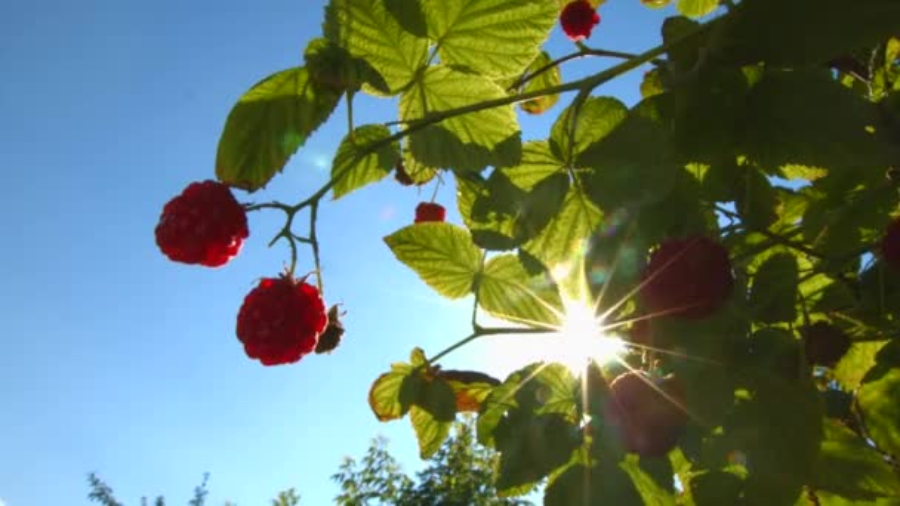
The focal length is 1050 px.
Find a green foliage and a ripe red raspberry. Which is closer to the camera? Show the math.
Green foliage: at (271, 126), depth ≈ 23.7 cm
Ripe red raspberry: at (687, 277), depth ≈ 20.9 cm
Depths: 20.9 < 23.7
Closer: ripe red raspberry
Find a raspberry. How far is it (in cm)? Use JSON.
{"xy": [203, 225], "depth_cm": 24.7}
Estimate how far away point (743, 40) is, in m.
0.20
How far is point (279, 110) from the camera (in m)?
0.24
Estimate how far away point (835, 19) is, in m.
0.19
